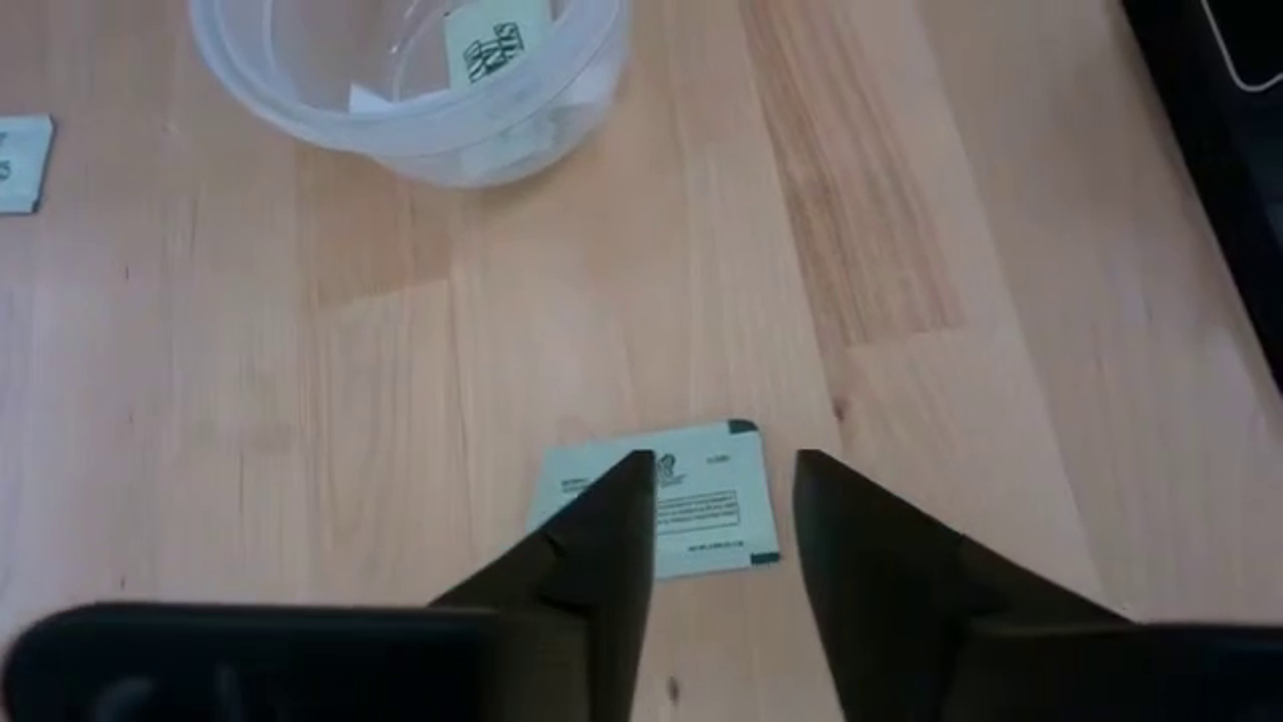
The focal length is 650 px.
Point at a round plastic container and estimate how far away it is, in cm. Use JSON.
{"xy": [335, 67], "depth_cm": 17.7}
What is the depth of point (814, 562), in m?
0.093
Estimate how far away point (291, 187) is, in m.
0.195
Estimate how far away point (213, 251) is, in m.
0.194
